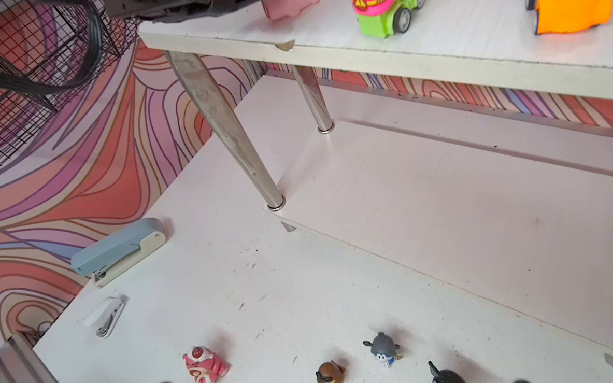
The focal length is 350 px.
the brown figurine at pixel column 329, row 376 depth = 16 inches.
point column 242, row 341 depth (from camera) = 20 inches.
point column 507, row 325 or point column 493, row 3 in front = Point column 493, row 3.
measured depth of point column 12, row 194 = 25 inches.
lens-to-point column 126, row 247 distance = 26 inches.
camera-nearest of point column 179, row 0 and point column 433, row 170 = Point column 179, row 0.
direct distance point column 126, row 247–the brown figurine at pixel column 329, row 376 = 17 inches.
